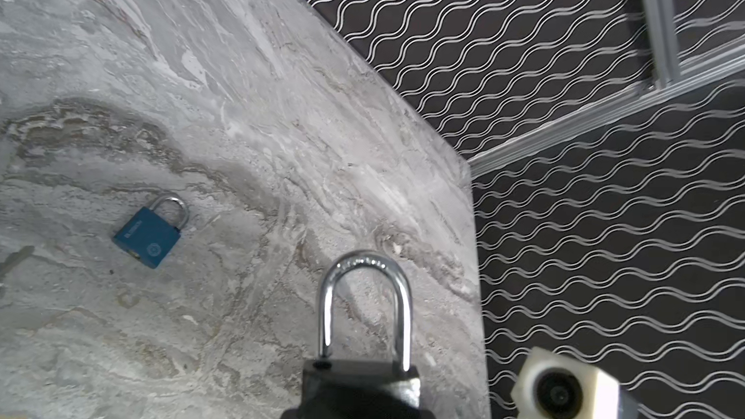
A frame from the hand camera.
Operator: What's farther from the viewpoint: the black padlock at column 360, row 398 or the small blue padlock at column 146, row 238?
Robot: The small blue padlock is further away.
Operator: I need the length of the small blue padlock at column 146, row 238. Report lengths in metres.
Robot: Estimated 0.063 metres.
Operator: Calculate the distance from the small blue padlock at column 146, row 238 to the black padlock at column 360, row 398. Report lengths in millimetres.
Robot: ~258 millimetres
